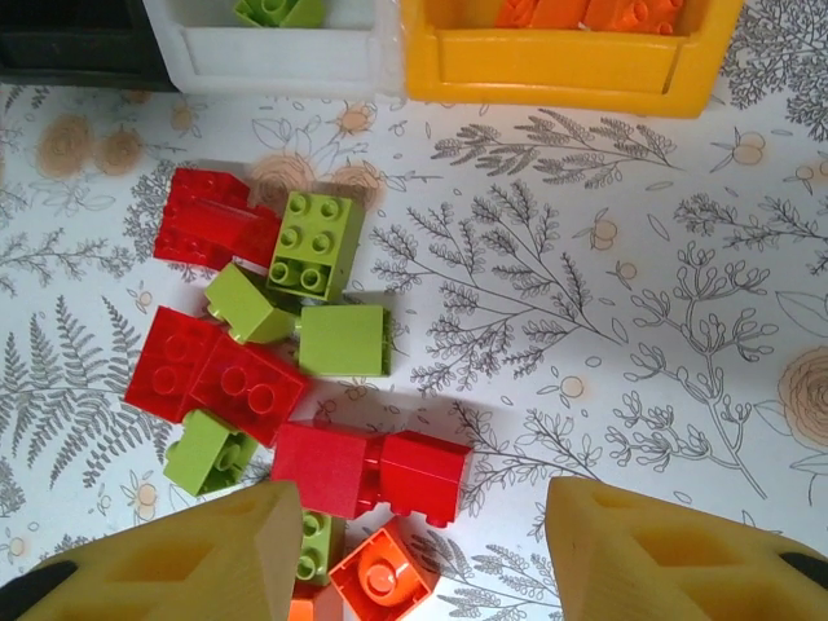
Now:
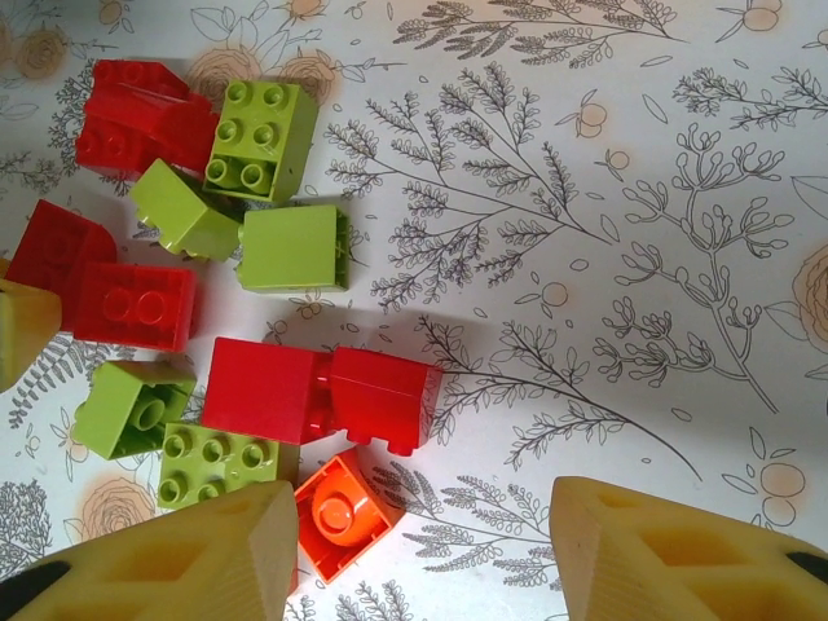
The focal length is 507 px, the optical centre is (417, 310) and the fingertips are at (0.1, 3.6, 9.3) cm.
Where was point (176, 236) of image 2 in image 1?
[245, 330]
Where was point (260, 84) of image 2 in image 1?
[317, 197]
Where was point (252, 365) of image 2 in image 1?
[312, 447]
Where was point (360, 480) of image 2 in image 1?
[401, 547]
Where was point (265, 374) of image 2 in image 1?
[324, 456]
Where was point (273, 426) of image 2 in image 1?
[330, 501]
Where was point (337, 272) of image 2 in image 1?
[382, 363]
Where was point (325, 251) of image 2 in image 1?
[373, 345]
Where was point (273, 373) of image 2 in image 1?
[331, 455]
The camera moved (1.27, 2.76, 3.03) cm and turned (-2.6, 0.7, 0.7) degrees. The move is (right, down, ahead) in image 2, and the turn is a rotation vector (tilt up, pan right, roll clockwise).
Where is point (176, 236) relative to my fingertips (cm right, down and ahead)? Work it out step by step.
In image 1: (245, 330)
Lens distortion: small
Corrected for the turn = (245, 330) rotated by (2.6, -0.7, -0.7) degrees = (238, 309)
Disparity in y = 309 - 236 = 73 px
Pixels from centre = 309 - 310 = -1 px
Depth = (focal length * move down - pixels from centre * move ahead) / disparity = (507 * 2.76 - (-1) * 3.03) / 73 = (1399.32 - (-3.03)) / 73 = 1402.35 / 73 = 19.2 cm
Right of the camera = (x - centre x) * depth / focal length = (176 - 417) * 19.2 / 507 = -9.1 cm
Down from the camera = (y - centre y) * depth / focal length = (236 - 310) * 19.2 / 507 = -2.8 cm
Offset = (right, down, depth) - fingertips = (-9.1, -2.8, 19.2) - (0.1, 3.6, 9.3) = (-9.2, -6.4, 9.9) cm
Is that point where the fingertips would close? no
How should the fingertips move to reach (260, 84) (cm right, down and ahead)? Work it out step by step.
In image 1: (317, 197)
Lens distortion: small
Corrected for the turn = (317, 197) rotated by (2.6, -0.7, -0.7) degrees = (308, 174)
Disparity in y = 174 - 84 = 90 px
Pixels from centre = 174 - 310 = -136 px
Depth = (focal length * move down - pixels from centre * move ahead) / disparity = (507 * 2.76 - (-136) * 3.03) / 90 = (1399.32 - (-412.08)) / 90 = 1811.4 / 90 = 20.1 cm
Right of the camera = (x - centre x) * depth / focal length = (260 - 417) * 20.1 / 507 = -6.2 cm
Down from the camera = (y - centre y) * depth / focal length = (84 - 310) * 20.1 / 507 = -9.0 cm
Offset = (right, down, depth) - fingertips = (-6.2, -9.0, 20.1) - (0.1, 3.6, 9.3) = (-6.3, -12.6, 10.8) cm
Is that point where the fingertips would close? no
